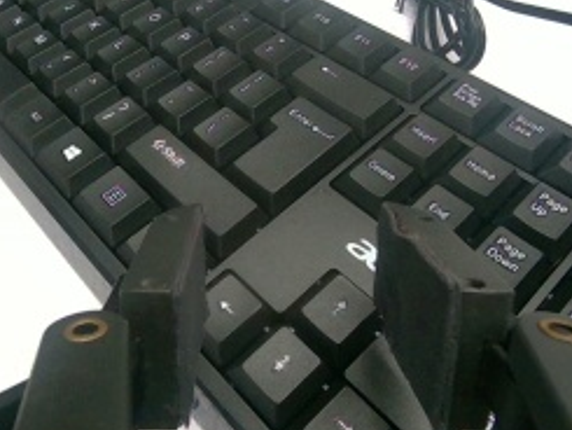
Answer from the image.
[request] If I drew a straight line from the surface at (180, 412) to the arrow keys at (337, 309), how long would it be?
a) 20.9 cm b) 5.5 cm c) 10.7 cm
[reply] b)
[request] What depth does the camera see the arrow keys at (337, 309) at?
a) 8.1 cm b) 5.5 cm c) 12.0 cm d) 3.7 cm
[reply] c)
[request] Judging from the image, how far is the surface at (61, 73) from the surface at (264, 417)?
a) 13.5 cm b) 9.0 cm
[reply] a)
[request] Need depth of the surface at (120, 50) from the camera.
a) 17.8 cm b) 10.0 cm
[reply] a)
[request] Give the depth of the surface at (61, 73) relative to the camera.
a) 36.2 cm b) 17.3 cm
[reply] b)
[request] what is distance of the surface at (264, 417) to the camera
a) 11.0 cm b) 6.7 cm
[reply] a)
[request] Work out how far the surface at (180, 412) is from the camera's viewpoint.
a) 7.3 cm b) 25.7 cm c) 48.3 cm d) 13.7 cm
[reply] a)
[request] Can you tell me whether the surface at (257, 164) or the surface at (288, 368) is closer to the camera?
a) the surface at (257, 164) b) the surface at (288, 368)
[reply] b)
